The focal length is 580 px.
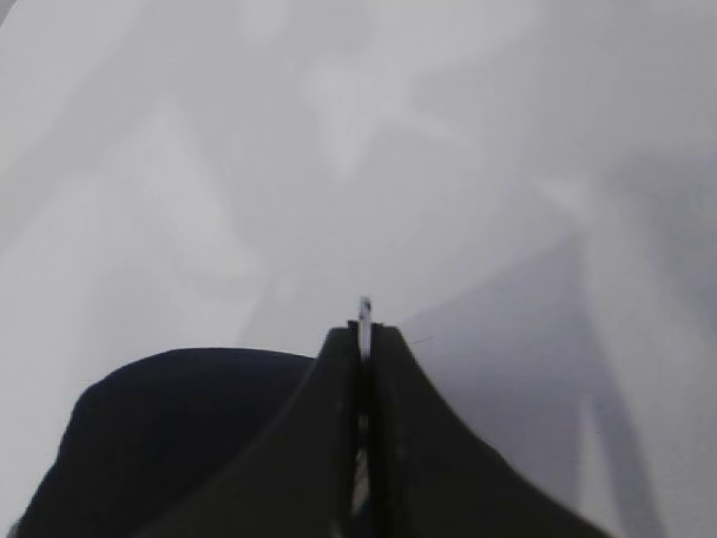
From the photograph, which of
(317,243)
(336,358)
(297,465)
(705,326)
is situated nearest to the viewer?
(297,465)

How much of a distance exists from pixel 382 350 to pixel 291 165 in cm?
31.6

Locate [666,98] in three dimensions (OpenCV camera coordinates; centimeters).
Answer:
(17.3, -9.5, 32.0)

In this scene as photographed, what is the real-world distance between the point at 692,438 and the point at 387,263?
0.588 ft

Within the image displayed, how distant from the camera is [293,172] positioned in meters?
0.402

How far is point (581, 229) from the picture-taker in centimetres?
31.5

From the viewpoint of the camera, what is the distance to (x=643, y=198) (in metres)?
0.308

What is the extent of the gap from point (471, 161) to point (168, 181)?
23.4cm

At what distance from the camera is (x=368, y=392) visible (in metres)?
0.107

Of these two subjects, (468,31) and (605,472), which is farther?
(468,31)

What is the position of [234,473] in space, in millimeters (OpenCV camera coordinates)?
(-15, 25, 72)

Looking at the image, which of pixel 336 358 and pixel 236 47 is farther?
pixel 236 47

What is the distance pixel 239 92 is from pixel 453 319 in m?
0.250

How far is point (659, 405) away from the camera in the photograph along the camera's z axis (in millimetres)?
279

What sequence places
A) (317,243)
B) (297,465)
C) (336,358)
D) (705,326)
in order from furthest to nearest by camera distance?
(317,243) → (705,326) → (336,358) → (297,465)

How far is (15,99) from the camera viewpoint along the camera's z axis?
0.553 metres

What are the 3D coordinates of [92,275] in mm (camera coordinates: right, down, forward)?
(-201, 5, 443)

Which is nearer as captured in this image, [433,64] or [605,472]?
[605,472]

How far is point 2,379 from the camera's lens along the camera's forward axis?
1.452 feet

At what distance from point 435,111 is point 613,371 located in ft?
0.626

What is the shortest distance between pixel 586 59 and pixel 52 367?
1.368 feet

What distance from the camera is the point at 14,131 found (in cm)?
53.8

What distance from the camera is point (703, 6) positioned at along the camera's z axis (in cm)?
32.8
